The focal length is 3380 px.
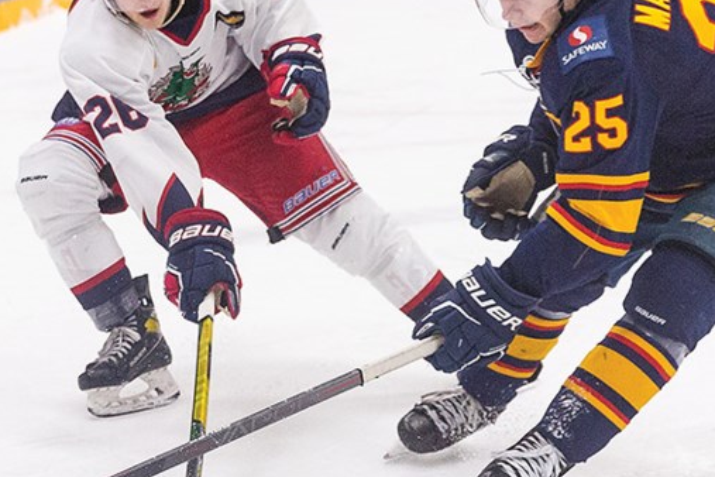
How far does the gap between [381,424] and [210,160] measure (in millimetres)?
655

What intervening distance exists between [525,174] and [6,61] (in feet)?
23.3

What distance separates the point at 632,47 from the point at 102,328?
1527mm

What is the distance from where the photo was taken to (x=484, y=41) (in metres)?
12.1

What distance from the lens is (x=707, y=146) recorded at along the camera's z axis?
14.9 ft

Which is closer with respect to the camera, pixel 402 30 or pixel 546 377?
pixel 546 377

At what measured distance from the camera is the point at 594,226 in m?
4.17

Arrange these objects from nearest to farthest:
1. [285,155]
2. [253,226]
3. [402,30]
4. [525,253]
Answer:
1. [525,253]
2. [285,155]
3. [253,226]
4. [402,30]

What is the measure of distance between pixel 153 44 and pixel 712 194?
1.04m

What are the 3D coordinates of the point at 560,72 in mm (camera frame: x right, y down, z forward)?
(250, -204, 4171)

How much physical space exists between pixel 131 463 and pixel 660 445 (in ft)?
2.51

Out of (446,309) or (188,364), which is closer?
(446,309)

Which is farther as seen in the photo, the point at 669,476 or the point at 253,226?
the point at 253,226

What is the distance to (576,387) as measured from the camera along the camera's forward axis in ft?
14.3

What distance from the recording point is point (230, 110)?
555 cm

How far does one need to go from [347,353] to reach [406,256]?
0.37 meters

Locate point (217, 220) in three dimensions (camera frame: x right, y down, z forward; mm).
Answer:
(-196, -25, 4751)

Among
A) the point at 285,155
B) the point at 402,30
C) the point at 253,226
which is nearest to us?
the point at 285,155

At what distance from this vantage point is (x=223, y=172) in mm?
5595

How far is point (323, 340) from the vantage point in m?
5.98

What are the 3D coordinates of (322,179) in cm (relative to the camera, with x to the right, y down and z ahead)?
(-6, -9, 547)

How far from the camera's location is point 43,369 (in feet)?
18.8

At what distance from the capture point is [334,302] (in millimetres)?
6406
